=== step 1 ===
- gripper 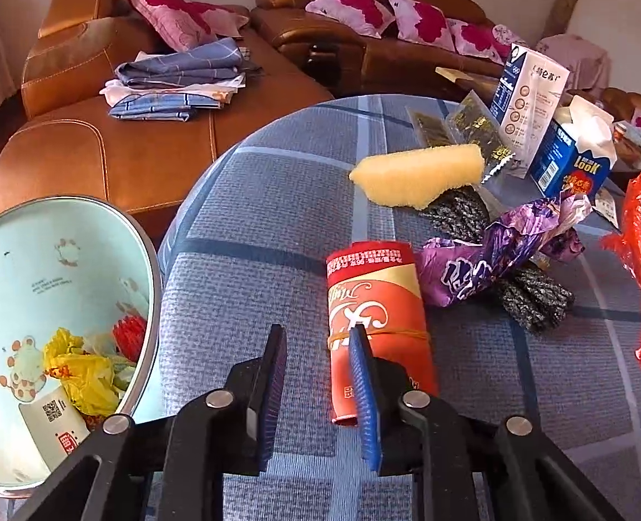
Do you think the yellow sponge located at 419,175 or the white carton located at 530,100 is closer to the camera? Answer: The closer one is the yellow sponge.
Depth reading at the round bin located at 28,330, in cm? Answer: Approximately 24cm.
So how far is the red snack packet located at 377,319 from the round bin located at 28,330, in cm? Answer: 33cm
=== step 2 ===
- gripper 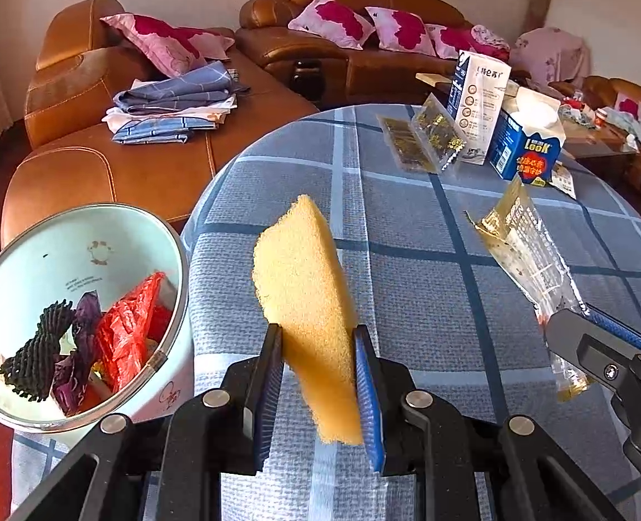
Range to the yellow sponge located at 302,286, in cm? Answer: 12cm.
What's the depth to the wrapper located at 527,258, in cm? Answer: 14cm or so.
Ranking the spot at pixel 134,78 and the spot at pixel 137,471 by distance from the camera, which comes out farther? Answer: The spot at pixel 134,78 is deeper.
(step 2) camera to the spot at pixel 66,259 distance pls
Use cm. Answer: 28cm from the camera.
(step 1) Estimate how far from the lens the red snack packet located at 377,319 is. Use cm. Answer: Roughly 14cm.
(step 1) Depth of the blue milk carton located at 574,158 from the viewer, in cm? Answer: About 26cm from the camera.
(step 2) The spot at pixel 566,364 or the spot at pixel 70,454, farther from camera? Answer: The more distant is the spot at pixel 566,364.
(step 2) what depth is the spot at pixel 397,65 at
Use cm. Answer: Roughly 177cm from the viewpoint.
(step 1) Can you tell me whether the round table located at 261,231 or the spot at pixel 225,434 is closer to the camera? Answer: Closer: the spot at pixel 225,434
